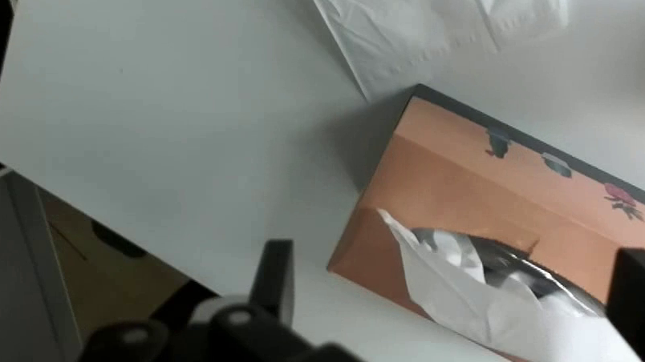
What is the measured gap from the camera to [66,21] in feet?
1.744

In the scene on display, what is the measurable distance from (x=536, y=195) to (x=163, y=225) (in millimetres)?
378

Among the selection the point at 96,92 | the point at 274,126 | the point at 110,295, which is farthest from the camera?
the point at 110,295

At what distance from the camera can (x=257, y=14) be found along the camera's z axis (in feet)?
1.570

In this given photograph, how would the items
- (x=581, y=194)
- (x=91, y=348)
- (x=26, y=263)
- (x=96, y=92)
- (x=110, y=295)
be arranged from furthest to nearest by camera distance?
(x=110, y=295)
(x=26, y=263)
(x=96, y=92)
(x=581, y=194)
(x=91, y=348)

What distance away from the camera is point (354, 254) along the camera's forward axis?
15.63 inches

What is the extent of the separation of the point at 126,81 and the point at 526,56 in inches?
13.54

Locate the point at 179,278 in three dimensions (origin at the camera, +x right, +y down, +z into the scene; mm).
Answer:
(-388, 266, 1607)

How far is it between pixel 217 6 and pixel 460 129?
0.224 metres

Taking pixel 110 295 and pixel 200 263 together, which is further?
pixel 110 295

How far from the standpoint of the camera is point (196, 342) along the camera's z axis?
114mm

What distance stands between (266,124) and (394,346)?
253mm

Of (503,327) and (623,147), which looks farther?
(623,147)

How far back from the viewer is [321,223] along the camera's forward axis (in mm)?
544

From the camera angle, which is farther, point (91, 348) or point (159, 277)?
point (159, 277)

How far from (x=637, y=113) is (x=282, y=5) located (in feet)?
0.922

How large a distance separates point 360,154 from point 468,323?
0.244 m

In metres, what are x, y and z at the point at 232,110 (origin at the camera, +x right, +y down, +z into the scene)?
(-0.079, -0.061, 0.521)

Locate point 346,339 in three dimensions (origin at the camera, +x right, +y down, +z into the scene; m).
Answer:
(0.025, 0.161, 0.592)

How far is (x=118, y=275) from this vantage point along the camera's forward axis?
1664 mm

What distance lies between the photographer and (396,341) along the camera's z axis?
57.5 cm

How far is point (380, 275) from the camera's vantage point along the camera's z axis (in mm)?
400

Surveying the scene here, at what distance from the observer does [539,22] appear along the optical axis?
0.419 metres
